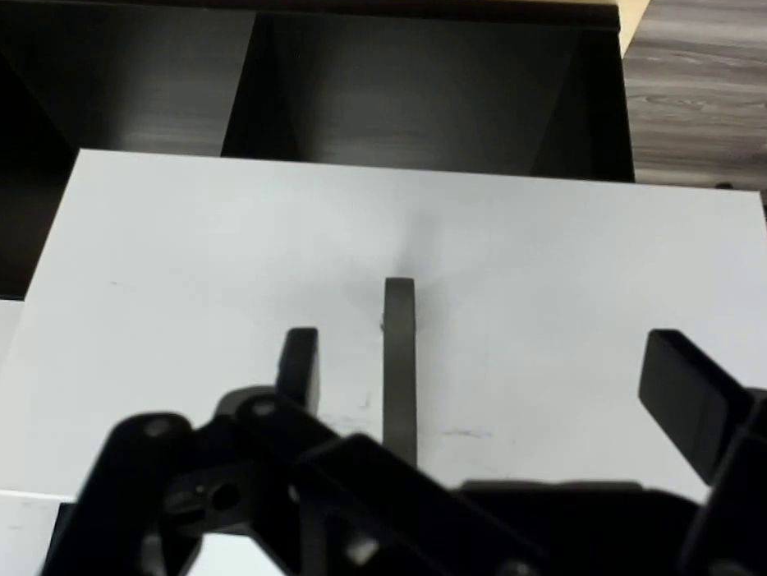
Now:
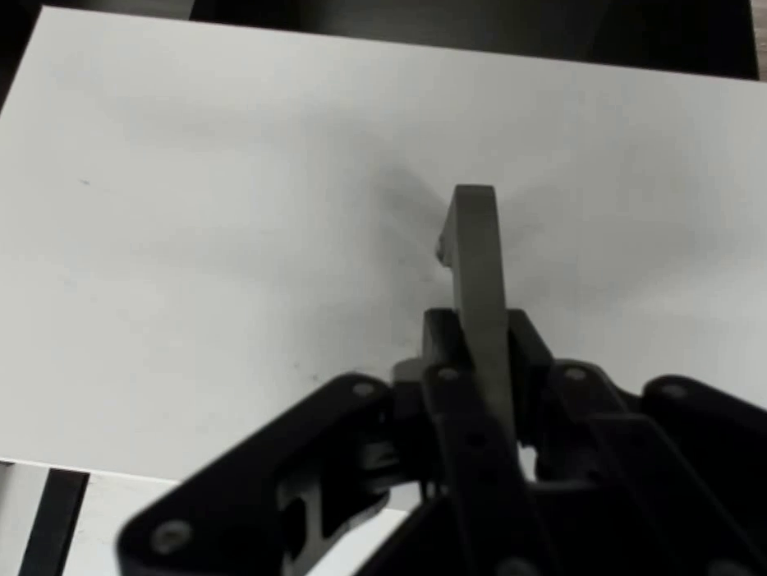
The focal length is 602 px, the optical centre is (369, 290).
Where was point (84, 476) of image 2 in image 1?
hidden
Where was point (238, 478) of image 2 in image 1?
on the gripper
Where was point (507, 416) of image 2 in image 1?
on the gripper
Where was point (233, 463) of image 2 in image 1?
on the gripper
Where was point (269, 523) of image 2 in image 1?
on the gripper
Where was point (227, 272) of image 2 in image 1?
hidden
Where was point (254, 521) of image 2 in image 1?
on the gripper
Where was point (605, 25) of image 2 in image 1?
[543, 147]
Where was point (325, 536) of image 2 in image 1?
on the gripper
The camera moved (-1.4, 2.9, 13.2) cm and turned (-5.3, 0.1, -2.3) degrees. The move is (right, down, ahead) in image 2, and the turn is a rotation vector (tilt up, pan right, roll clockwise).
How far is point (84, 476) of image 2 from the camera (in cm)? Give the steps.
Match in image 1: hidden, so can't triangulate
Estimated depth ≈ 32.1 cm
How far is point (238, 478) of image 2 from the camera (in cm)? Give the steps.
Match in image 1: it moves with the camera, so can't triangulate
Estimated depth ≈ 9.4 cm
